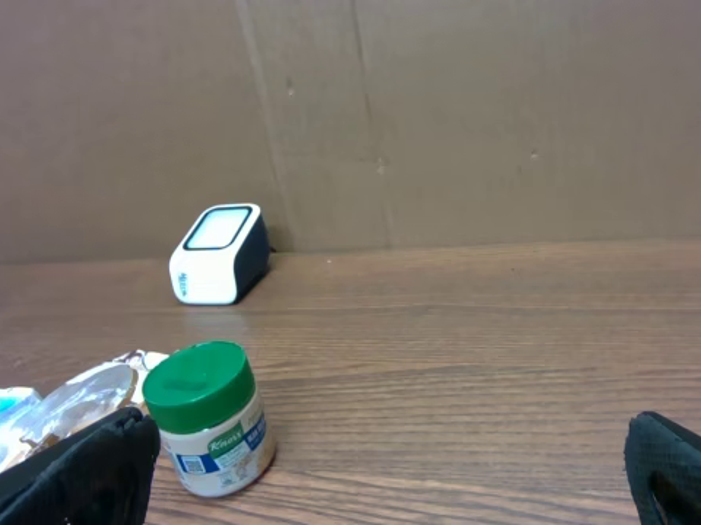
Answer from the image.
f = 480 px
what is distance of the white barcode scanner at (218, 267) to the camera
About 0.556 m
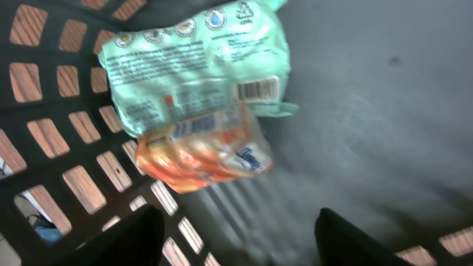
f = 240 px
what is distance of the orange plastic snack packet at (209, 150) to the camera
About 0.132 m
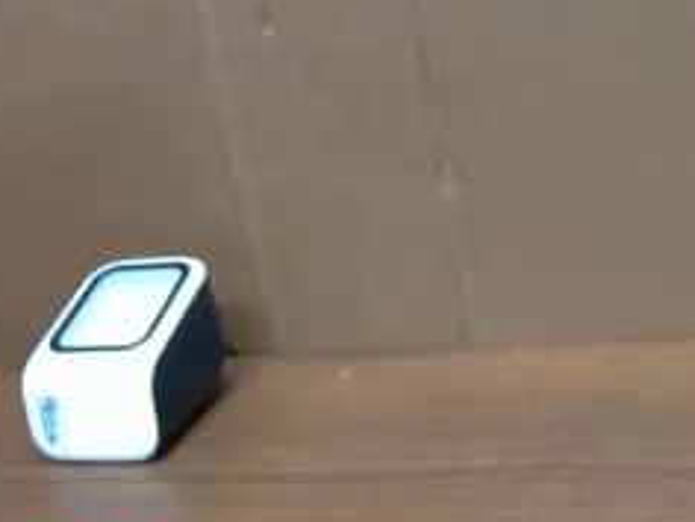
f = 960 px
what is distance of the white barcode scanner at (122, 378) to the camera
About 0.555 m
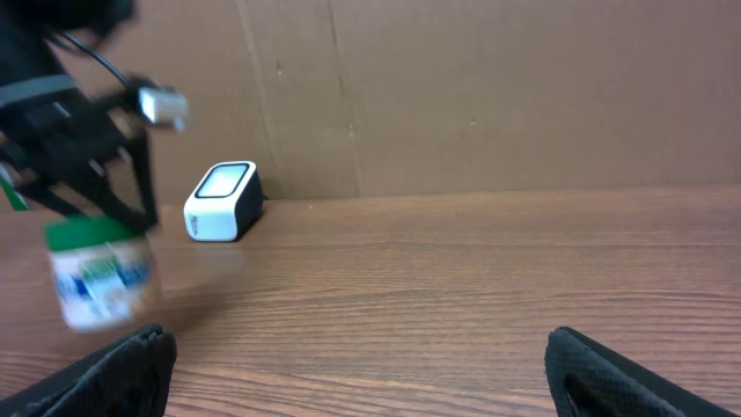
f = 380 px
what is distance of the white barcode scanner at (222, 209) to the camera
About 0.554 m
